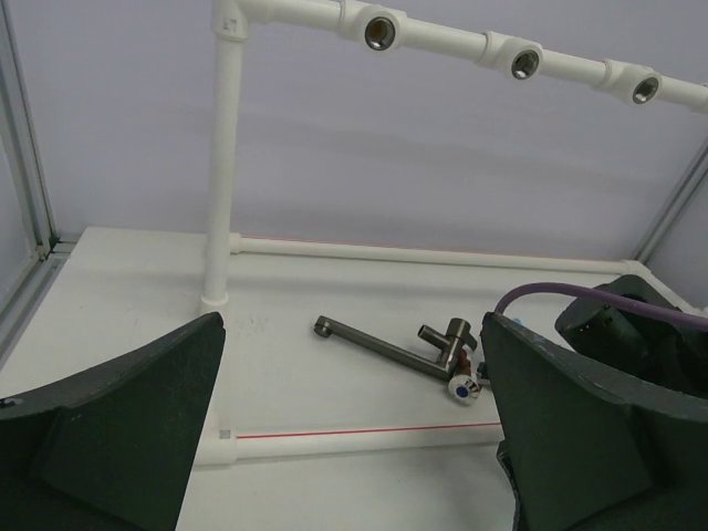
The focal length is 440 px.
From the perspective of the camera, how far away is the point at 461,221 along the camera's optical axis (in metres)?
0.858

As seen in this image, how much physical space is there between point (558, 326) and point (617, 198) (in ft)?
2.322

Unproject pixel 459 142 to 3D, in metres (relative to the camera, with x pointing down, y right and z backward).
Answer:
(-0.227, 0.179, -0.754)

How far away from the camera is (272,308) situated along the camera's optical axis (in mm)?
634

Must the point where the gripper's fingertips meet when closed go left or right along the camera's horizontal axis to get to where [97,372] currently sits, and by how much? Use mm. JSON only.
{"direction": "left", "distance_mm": 55}

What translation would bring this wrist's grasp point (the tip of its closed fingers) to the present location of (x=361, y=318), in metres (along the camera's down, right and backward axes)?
(0.051, 0.008, -0.503)

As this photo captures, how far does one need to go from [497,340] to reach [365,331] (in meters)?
0.501

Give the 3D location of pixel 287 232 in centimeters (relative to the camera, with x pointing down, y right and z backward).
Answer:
(-7.2, -12.8, -79.6)

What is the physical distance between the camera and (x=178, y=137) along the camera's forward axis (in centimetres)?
66.0

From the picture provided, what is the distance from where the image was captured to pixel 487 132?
0.753 m

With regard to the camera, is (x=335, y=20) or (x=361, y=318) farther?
(x=361, y=318)

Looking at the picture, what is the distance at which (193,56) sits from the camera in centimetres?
60.0

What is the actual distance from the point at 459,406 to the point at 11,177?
0.694m

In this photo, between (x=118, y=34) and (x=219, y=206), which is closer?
(x=219, y=206)

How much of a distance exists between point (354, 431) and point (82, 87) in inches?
23.13

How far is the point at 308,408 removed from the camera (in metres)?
0.502

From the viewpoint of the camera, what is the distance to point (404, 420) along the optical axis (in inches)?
20.18

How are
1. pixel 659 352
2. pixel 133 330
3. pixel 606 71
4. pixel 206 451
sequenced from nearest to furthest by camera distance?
1. pixel 659 352
2. pixel 206 451
3. pixel 606 71
4. pixel 133 330

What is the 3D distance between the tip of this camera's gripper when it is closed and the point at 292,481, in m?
0.342

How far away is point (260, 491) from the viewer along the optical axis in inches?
16.25

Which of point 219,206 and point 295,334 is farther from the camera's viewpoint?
point 295,334

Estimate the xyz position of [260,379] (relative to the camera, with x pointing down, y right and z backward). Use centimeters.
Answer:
(13.0, -11.6, -52.3)

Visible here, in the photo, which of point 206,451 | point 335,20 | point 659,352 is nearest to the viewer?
point 659,352

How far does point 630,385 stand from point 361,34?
1.279 ft

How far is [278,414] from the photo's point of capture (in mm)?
487

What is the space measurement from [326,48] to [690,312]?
83.9cm

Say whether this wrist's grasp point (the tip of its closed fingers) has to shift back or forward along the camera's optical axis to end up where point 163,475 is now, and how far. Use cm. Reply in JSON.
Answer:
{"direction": "back", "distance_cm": 4.6}
